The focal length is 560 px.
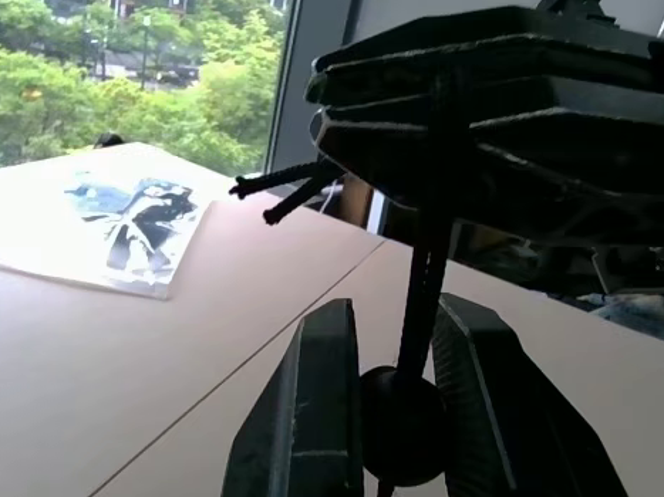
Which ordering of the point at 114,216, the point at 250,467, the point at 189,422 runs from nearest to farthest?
the point at 250,467, the point at 189,422, the point at 114,216

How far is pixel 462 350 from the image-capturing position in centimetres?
8.0

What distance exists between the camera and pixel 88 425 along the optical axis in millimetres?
304

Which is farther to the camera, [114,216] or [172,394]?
[114,216]

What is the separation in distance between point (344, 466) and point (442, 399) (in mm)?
30

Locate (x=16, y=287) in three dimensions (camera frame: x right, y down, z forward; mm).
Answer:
(-228, 28, 403)

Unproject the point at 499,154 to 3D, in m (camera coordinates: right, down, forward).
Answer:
(0.023, -0.013, 0.076)

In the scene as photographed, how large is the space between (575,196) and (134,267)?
42.7 cm

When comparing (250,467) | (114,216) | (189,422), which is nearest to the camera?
(250,467)

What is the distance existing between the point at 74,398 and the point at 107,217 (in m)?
0.243

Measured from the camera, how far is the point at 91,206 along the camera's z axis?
0.539m

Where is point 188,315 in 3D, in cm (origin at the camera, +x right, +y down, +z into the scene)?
(-10.7, 5.1, 41.9)

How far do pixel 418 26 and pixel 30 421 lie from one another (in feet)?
0.999

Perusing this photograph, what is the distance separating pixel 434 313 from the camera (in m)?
0.083

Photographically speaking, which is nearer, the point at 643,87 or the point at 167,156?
the point at 643,87

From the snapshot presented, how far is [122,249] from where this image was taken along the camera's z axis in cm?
48.2

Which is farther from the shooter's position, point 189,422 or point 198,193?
point 198,193

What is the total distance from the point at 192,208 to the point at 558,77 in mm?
553

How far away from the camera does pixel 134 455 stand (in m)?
0.293

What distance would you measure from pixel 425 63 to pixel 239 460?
5.9 cm

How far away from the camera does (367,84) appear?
83mm

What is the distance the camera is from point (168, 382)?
1.141ft

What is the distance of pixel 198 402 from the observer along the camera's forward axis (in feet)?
1.111
